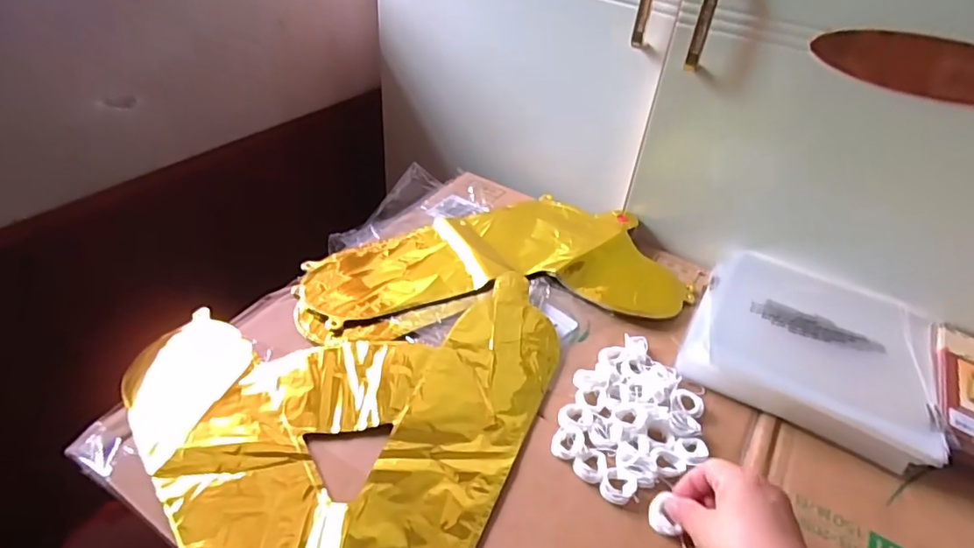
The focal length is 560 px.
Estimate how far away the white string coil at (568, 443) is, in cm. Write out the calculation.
Endpoints: (550, 444), (585, 444)
True span ≈ 2.9 cm
Span in pixels = 585 − 550 = 35 px
Distance = focal length × true span ÷ span in pixels = 560 × 2.9 ÷ 35 = 46.4 cm
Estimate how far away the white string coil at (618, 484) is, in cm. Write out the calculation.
Endpoints: (627, 470), (608, 502)
True span ≈ 2.9 cm
Span in pixels = √((627 − 608)² + (502 − 470)²) = 37 px
Distance = focal length × true span ÷ span in pixels = 560 × 2.9 ÷ 37 = 43.9 cm
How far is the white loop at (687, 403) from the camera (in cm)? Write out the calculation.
Endpoints: (670, 396), (704, 409)
True span ≈ 3.4 cm
Span in pixels = √((704 − 670)² + (409 − 396)²) = 36 px
Distance = focal length × true span ÷ span in pixels = 560 × 3.4 ÷ 36 = 52.9 cm
